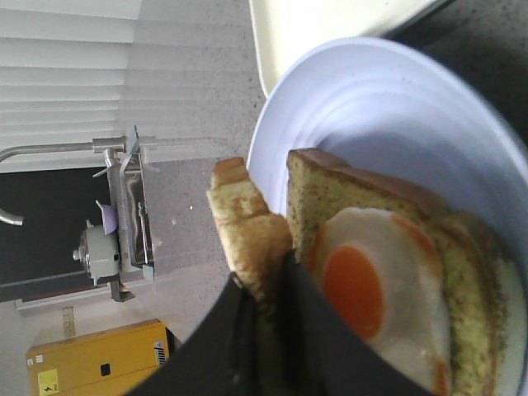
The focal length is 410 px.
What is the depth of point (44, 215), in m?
1.72
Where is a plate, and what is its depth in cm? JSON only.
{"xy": [369, 101], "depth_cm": 19.3}
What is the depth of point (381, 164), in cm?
20.2
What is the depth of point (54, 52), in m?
0.86
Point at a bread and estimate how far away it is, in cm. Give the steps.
Location: (256, 238)
Endpoints: (222, 242), (287, 223)
Apparent span = √((287 - 222)² + (242 - 223)²) = 68 px
Actual span ≈ 2.0 cm
Depth = focal length · actual span / apparent span = 410 · 2.0 / 68 = 12.1 cm
